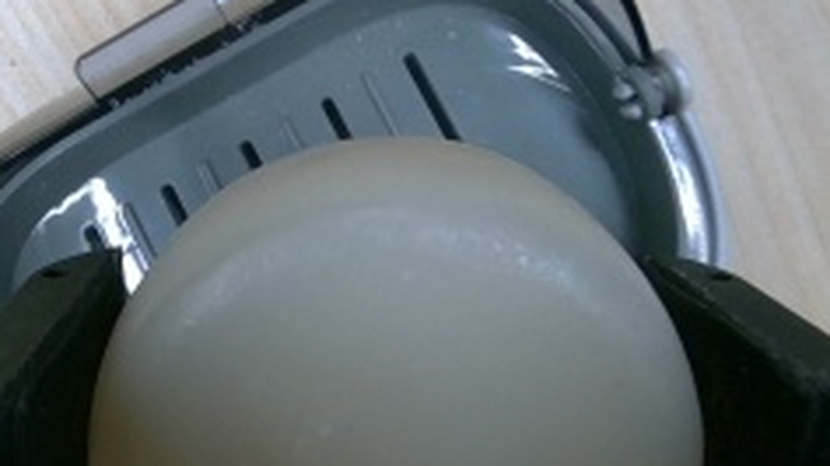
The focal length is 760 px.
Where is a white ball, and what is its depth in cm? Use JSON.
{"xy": [397, 436], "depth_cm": 7.3}
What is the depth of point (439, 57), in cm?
14.1
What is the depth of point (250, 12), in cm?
14.7
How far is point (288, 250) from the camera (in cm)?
7.1
